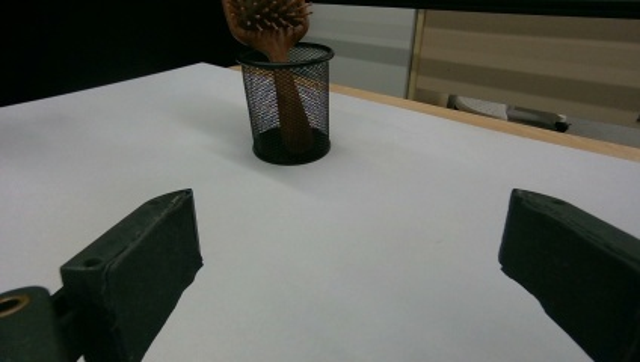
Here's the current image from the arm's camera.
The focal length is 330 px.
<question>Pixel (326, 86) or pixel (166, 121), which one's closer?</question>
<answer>Pixel (326, 86).</answer>
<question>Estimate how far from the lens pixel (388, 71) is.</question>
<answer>153.1 cm.</answer>
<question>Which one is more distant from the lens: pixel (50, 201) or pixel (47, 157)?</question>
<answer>Pixel (47, 157).</answer>
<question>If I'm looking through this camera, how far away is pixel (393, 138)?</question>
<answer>37.5 cm.</answer>
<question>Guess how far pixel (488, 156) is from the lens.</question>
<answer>33.4 cm.</answer>
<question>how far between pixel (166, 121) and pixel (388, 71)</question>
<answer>130.1 cm.</answer>
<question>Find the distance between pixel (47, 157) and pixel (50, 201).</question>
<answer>9.8 cm.</answer>
